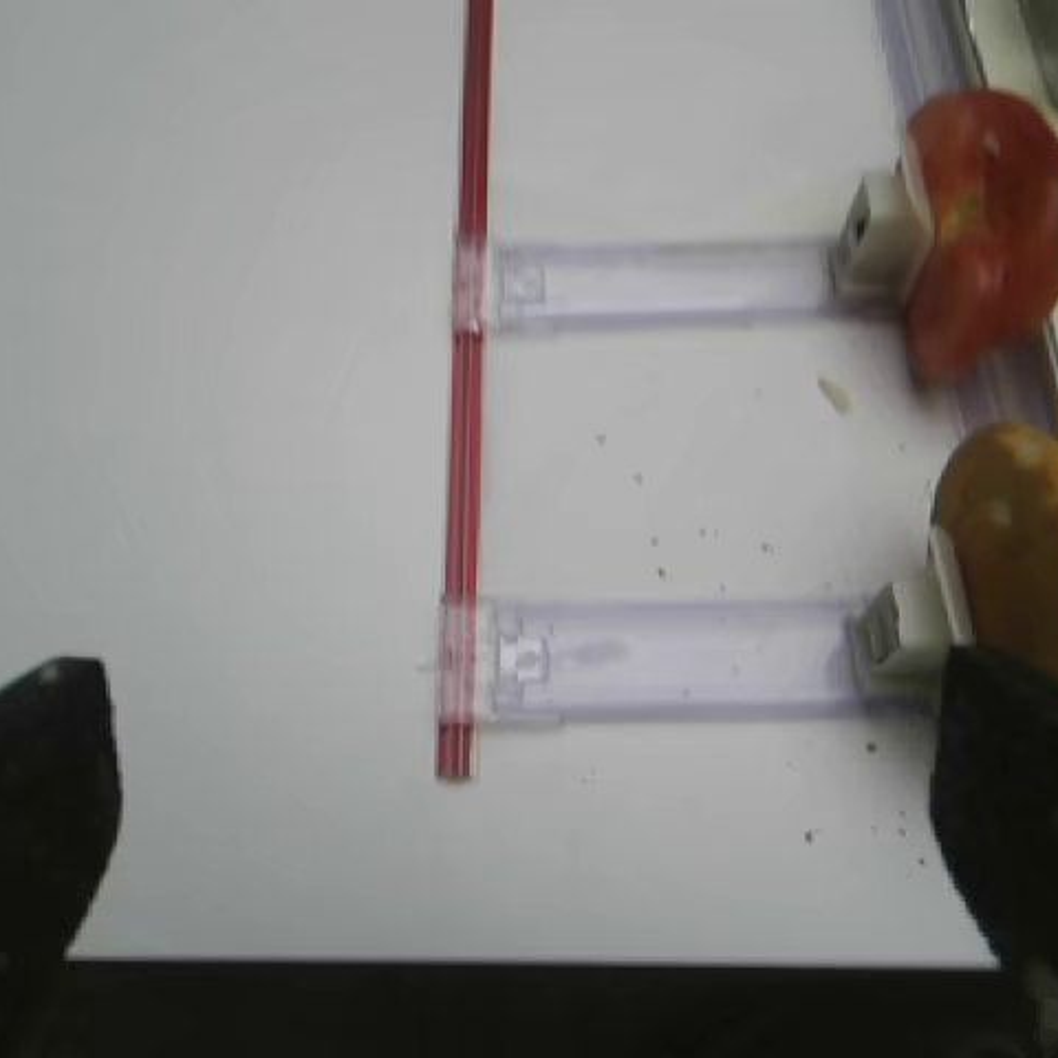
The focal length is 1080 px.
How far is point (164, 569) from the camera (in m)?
0.344
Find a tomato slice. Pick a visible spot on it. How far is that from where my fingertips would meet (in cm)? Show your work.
Where the fingertips would meet: pixel (529, 727), depth ≈ 12.1 cm
Tomato slice: pixel (995, 166), depth ≈ 33.0 cm
Ahead = object depth - fingertip depth = 33.0 - 12.1 = 20.9 cm
Right of the fingertips ≈ 14.3 cm
Down from the fingertips ≈ -12.3 cm
Distance = sqrt(ahead^2 + right^2 + down^2) = sqrt(20.9^2 + 14.3^2 + (-12.3)^2) = 28.2 cm
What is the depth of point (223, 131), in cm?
42.9
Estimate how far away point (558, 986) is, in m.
0.287
